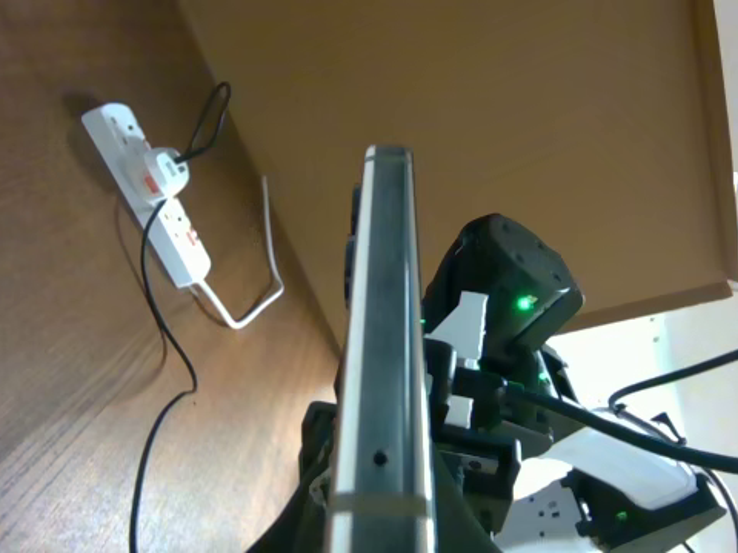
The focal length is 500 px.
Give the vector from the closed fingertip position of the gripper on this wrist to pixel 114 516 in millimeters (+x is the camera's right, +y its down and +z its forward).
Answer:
(-205, 157, 306)

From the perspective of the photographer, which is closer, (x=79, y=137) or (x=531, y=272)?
(x=531, y=272)

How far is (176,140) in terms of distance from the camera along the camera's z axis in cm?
69.0

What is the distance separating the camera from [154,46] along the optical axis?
2.336 ft

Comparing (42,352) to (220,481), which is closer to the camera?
(42,352)

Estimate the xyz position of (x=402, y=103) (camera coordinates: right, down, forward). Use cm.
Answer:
(5.8, -29.9, 86.3)

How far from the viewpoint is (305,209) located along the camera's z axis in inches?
38.10

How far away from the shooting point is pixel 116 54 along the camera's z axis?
0.612 metres

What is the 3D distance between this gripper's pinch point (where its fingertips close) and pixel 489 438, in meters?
0.155

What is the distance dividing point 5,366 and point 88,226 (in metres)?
0.164

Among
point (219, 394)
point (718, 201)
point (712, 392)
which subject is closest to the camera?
point (219, 394)

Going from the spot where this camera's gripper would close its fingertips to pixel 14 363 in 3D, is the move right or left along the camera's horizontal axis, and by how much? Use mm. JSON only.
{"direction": "left", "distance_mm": 255}

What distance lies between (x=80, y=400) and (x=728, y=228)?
3.247 ft

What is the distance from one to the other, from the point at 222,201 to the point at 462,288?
57.2cm

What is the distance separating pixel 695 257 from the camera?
2.932 feet

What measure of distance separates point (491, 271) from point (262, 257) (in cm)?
63.3

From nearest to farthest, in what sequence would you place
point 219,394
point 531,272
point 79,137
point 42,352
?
point 531,272 < point 42,352 < point 79,137 < point 219,394

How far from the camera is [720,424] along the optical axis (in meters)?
3.143

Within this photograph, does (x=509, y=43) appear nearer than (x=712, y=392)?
Yes

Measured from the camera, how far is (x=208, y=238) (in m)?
0.685

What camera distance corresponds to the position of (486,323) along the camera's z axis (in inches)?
10.63

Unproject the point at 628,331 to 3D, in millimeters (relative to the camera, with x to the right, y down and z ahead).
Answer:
(1568, 331, 2940)

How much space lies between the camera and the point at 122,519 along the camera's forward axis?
408 mm

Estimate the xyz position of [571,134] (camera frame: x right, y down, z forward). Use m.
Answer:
(0.347, -0.244, 0.840)

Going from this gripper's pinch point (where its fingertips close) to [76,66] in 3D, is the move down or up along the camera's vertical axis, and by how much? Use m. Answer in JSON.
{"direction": "up", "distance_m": 0.254}

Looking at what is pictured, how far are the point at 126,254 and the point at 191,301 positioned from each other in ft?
0.351
